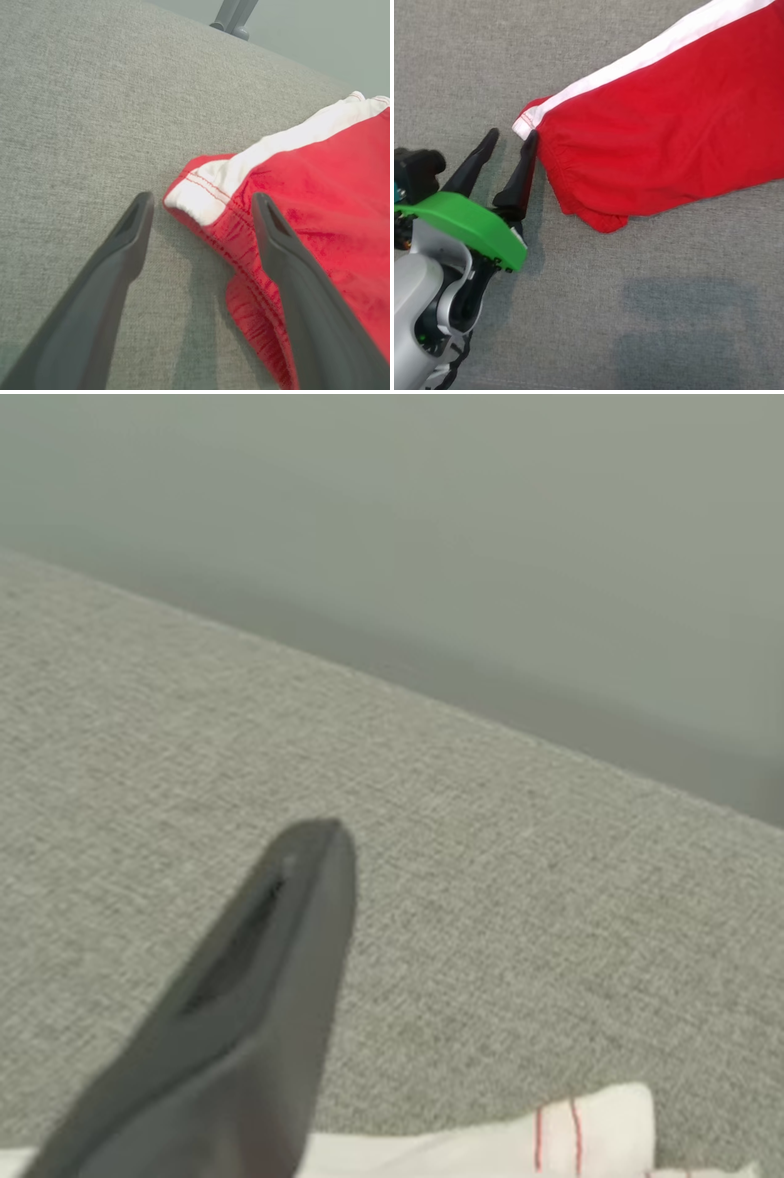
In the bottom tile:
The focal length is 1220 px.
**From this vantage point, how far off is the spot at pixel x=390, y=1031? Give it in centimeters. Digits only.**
22.1

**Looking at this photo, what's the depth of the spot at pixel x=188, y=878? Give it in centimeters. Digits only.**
25.8

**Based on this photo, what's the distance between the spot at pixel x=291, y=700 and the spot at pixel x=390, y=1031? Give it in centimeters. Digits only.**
10.4

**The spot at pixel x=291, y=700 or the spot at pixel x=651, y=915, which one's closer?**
spot at pixel x=651, y=915

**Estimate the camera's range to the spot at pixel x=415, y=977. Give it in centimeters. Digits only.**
23.3

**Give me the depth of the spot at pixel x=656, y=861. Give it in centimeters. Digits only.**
24.8

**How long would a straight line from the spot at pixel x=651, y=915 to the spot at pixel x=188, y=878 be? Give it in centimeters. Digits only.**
9.5

